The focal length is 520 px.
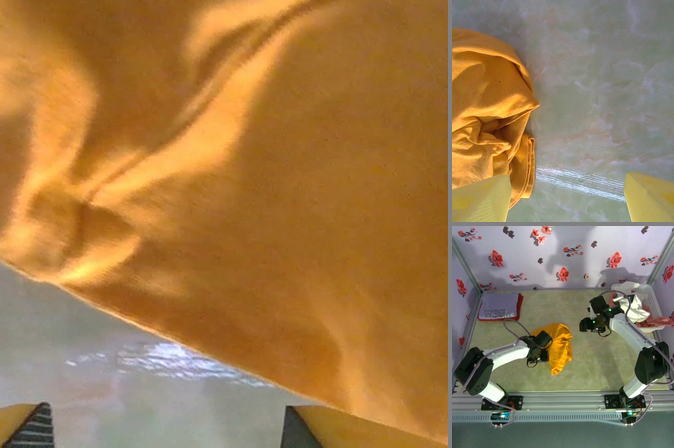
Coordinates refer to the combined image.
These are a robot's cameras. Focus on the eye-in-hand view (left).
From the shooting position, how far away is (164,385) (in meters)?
0.116

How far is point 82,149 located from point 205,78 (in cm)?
2.4

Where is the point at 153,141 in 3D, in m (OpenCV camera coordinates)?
(-0.013, -0.015, 0.092)

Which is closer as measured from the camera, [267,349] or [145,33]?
[145,33]

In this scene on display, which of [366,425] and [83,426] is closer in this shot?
[366,425]

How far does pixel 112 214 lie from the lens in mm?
99

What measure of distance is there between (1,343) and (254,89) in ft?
0.241

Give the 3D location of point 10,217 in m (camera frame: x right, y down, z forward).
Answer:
(-0.037, -0.001, 0.086)

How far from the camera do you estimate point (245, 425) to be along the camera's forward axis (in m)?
0.122

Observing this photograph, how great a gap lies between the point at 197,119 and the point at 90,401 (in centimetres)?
6.7

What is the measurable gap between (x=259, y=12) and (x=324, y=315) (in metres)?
0.060

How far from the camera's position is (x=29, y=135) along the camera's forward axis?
8.2 centimetres

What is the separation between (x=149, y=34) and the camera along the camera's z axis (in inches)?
3.36

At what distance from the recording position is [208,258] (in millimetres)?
106

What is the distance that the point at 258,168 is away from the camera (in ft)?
0.325

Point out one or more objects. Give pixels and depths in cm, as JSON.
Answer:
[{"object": "orange shirt", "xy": [266, 118], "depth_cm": 9.5}]

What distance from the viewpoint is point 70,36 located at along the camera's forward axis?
0.081m

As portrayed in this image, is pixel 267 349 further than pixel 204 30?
Yes
